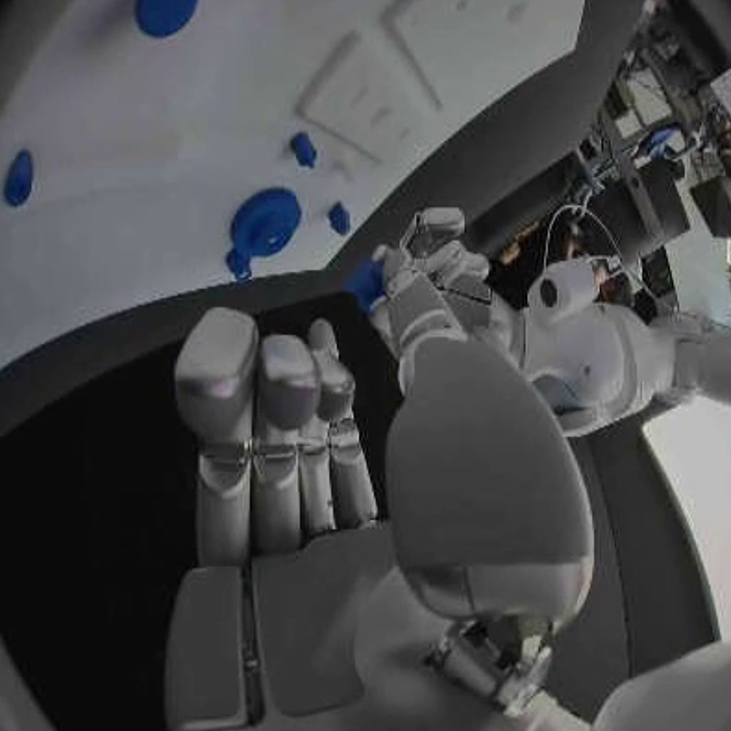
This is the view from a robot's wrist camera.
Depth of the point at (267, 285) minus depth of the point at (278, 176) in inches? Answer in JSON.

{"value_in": 6.0}

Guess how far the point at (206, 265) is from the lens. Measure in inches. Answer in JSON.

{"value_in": 7.4}

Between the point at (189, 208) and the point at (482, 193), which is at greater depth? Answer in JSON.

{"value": "point at (482, 193)"}

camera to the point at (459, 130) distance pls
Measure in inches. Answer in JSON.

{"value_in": 8.5}

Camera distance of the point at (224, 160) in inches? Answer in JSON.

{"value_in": 4.7}

